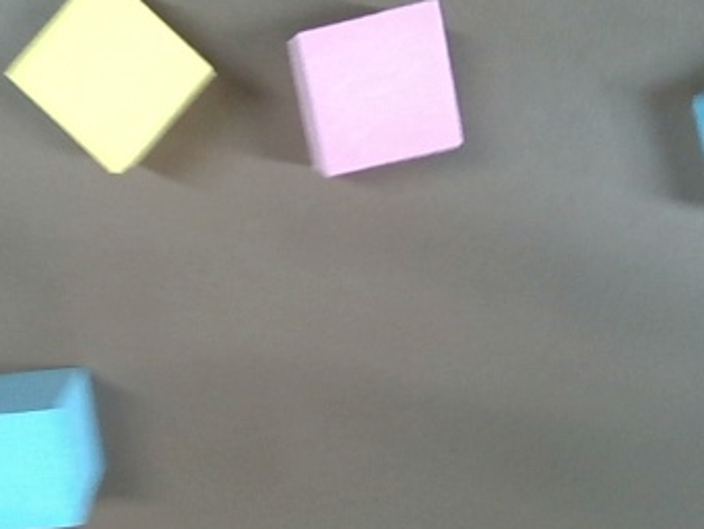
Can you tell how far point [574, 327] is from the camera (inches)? approx. 17.4 inches
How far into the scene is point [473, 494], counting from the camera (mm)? approx. 453 millimeters
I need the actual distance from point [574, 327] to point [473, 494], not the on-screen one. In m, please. approx. 0.107 meters
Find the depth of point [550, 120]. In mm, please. approx. 417 millimeters
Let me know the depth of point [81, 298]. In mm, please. approx. 402 millimeters
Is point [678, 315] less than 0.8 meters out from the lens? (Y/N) Y
